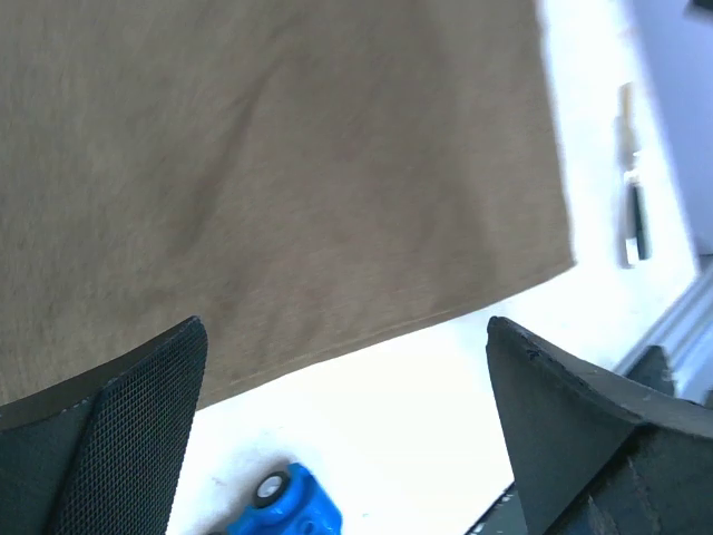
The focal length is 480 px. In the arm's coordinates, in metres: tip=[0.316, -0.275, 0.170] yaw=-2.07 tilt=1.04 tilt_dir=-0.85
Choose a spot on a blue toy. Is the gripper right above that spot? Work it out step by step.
Blue toy: pixel (291, 509)
Spot straight below the gripper: (206, 316)
Gap right in the image: about 0.045 m
Gap up in the image: about -0.111 m
Image right, in the arm's axes = (cos(yaw), sin(yaw)) = (cos(-2.07), sin(-2.07)) = (-0.479, -0.878)
Image up, in the arm's axes = (-sin(yaw), cos(yaw)) = (0.878, -0.479)
Move = gap right * image right + gap up * image up = 0.045 * (-0.479, -0.878) + (-0.111) * (0.878, -0.479) = (-0.119, 0.014) m
Target = tip + move = (0.316, -0.275) + (-0.119, 0.014) = (0.197, -0.261) m
Distance to move = sqrt((-0.119)^2 + 0.014^2) = 0.120 m
Lined up (within 0.02 m)? 0.120 >= 0.02, so no
